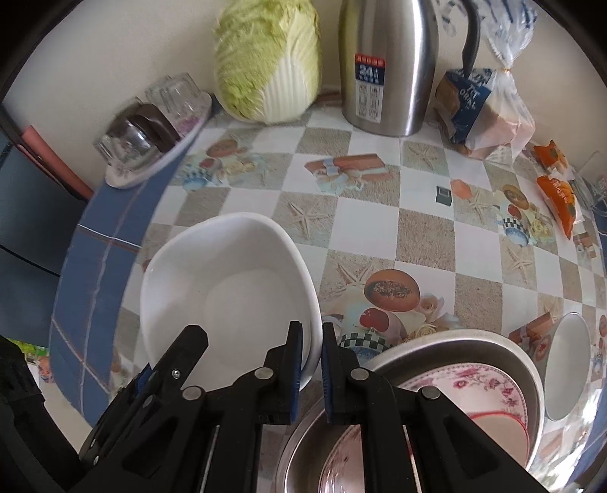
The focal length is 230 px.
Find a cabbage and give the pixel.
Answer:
(266, 57)

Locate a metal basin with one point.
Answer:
(505,357)

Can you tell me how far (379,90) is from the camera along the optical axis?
0.21 m

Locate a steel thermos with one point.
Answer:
[387,68]

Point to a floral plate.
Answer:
(493, 391)

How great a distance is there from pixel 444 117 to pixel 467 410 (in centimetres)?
37.0

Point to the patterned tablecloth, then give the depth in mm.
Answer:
(425,243), 217 mm

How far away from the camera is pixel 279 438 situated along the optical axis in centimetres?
17.4

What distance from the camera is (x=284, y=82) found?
214 millimetres

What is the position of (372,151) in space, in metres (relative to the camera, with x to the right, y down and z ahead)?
(0.083, -0.148, 0.264)

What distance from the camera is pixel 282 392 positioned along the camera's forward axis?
0.07 metres

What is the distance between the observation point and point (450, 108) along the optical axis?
22.0cm

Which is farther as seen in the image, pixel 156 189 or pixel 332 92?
pixel 332 92

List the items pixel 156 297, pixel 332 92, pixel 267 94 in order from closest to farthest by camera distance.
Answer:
pixel 156 297 < pixel 267 94 < pixel 332 92

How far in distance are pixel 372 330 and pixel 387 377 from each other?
0.07 meters

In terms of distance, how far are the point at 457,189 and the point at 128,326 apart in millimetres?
448

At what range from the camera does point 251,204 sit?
0.26m

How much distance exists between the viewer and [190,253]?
0.459 feet

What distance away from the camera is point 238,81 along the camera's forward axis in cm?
20.3

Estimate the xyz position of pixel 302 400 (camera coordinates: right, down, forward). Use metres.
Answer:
(-0.005, 0.120, 0.185)

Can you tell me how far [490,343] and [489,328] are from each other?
77 millimetres

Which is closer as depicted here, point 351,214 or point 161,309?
point 161,309
